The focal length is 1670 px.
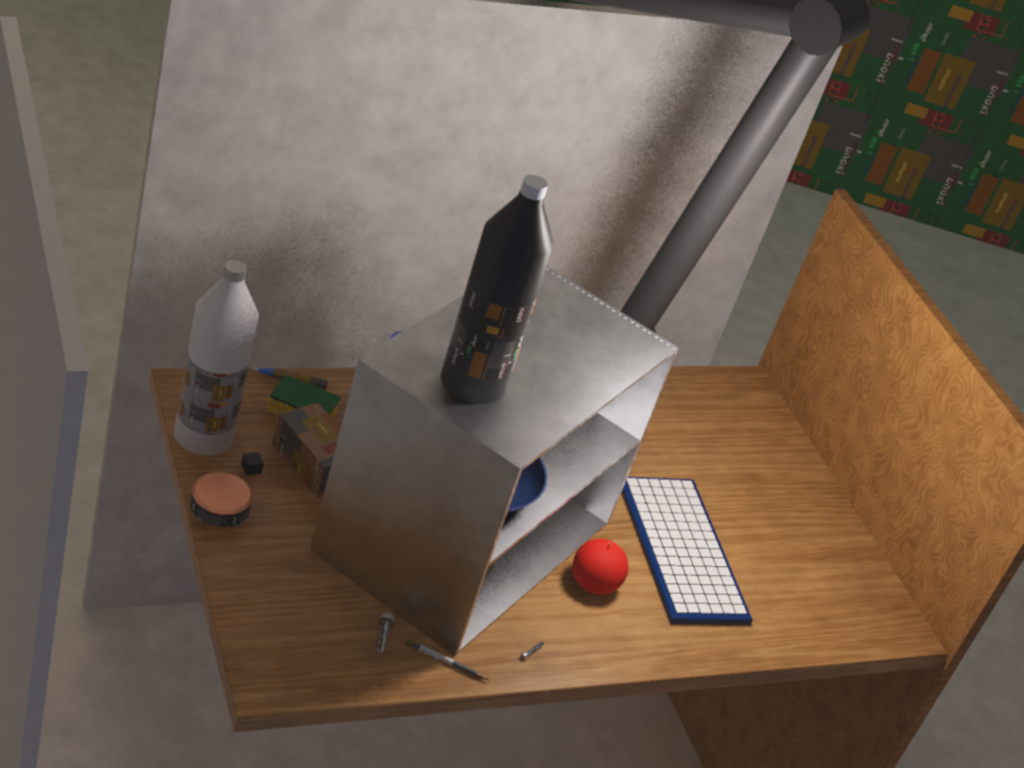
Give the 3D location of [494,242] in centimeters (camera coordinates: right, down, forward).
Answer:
(-2.1, -16.9, 200.0)

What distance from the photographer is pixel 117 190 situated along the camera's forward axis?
419.3 cm

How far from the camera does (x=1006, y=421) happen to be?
239.8 centimetres

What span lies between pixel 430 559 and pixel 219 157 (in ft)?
2.48

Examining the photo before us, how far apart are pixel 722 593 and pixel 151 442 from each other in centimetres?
104.9

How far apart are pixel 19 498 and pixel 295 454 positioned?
1.774 ft

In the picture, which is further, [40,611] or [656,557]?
[656,557]

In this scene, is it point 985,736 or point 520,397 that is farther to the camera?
point 985,736

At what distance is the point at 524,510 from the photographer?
225.9cm

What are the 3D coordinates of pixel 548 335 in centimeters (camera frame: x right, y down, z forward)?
(5.0, -6.7, 229.1)

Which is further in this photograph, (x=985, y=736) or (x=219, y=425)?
(x=985, y=736)

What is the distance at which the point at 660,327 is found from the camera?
3.10 m

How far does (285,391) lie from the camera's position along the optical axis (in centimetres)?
255.1

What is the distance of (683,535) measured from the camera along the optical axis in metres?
2.55

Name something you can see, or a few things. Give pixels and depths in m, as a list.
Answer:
- bottle [216,364]: 2.342 m
- keyboard [684,552]: 2.524 m

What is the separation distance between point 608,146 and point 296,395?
68.1 cm

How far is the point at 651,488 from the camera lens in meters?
2.63

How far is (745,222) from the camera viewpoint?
2.99m
